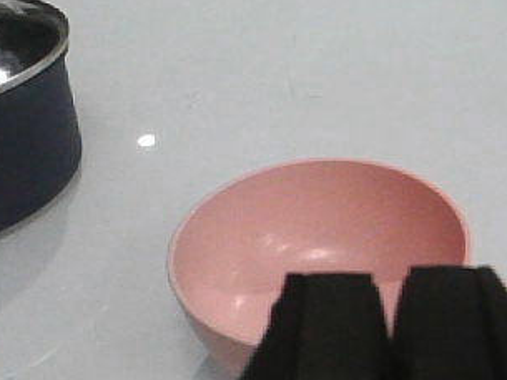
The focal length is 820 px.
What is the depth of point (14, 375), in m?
0.38
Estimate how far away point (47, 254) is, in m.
0.45
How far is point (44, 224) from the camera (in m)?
0.48
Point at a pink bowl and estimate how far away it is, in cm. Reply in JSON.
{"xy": [318, 236], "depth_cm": 42.7}
